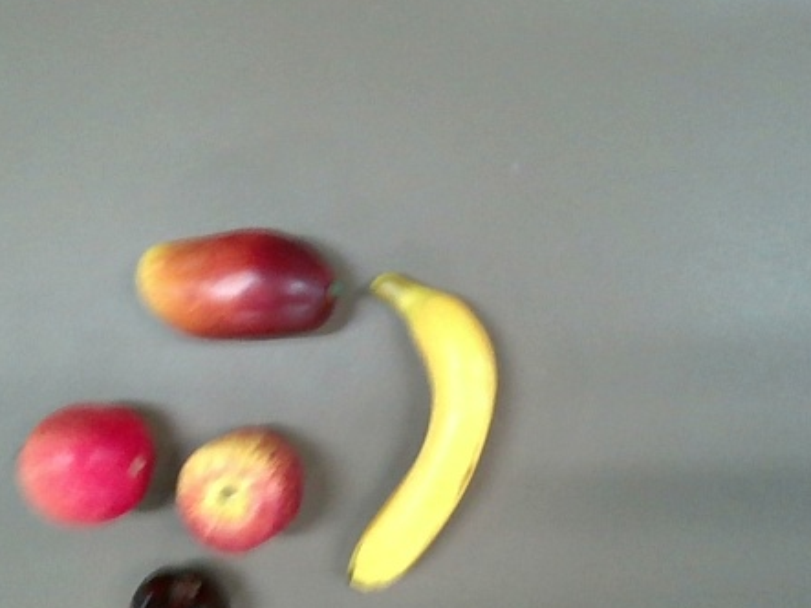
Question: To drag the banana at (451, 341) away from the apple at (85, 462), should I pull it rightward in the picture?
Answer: yes

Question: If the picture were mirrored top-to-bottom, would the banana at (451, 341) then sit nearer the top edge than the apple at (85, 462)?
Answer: no

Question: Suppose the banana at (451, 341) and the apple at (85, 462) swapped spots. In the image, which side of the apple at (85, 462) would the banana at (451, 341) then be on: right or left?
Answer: left

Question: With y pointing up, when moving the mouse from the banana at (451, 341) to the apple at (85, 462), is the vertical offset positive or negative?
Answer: negative

